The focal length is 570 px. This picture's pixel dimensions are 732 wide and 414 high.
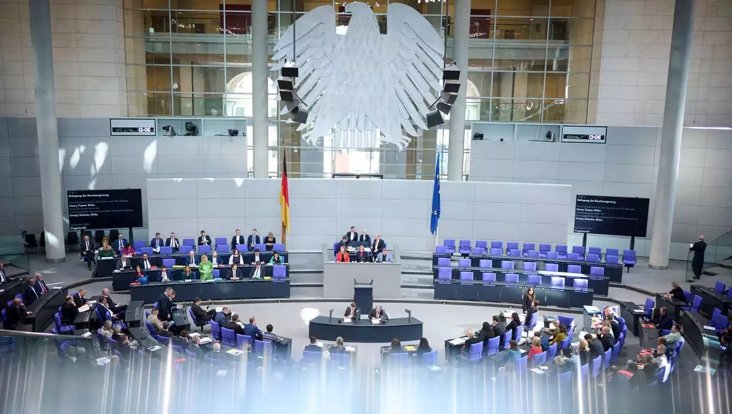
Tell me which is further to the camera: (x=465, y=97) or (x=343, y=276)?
(x=465, y=97)

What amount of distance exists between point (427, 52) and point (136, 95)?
1062 cm

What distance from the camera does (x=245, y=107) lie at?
21.0 metres

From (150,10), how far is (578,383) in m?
18.6

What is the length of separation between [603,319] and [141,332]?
917 centimetres

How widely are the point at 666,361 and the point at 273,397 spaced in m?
6.42

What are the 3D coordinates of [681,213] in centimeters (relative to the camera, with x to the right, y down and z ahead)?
(1092, 24, 1967)

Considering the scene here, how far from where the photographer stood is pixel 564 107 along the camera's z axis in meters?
21.3

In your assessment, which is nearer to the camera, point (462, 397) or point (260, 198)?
point (462, 397)

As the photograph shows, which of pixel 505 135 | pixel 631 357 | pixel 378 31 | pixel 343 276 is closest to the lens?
pixel 631 357

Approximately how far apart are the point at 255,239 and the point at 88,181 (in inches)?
269

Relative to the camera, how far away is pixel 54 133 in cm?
1677

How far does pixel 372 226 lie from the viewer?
18547mm

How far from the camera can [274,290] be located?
571 inches

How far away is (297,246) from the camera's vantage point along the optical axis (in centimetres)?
1836

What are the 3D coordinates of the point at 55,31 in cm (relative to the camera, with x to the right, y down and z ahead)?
(-1046, -592, 1916)

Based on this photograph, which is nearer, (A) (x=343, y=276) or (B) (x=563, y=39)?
(A) (x=343, y=276)

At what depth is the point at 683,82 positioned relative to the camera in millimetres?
17000

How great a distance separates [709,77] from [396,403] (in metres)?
18.2

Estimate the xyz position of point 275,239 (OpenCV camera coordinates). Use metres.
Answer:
(-2.91, 1.05, 18.36)

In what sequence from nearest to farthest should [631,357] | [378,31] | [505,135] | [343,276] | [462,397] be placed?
[462,397]
[631,357]
[343,276]
[378,31]
[505,135]

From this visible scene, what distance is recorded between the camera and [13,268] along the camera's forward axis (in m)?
15.7

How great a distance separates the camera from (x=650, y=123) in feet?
66.1
